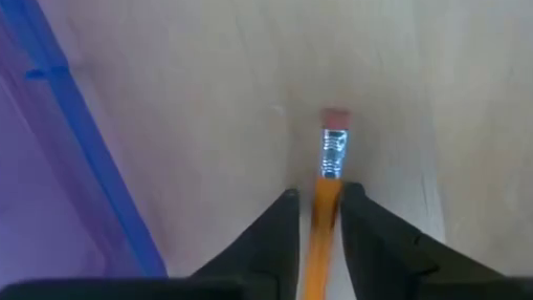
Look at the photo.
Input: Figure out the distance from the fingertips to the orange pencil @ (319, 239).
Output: approximately 12 mm
